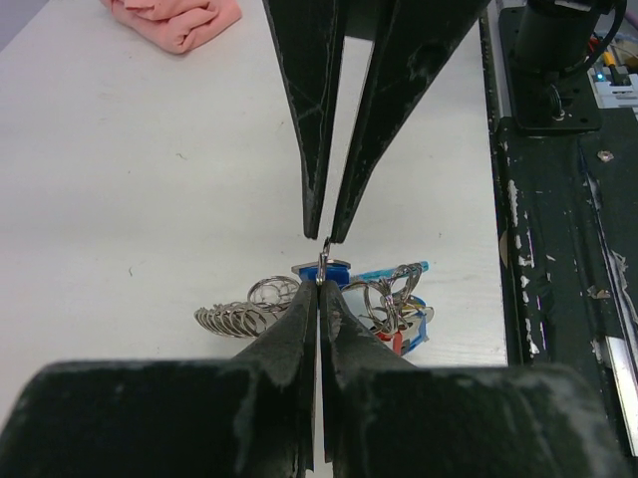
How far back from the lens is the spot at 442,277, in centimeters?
29.4
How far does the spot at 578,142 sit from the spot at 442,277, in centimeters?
17.8
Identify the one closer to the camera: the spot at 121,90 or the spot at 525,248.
spot at 525,248
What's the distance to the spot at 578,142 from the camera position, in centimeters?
33.5
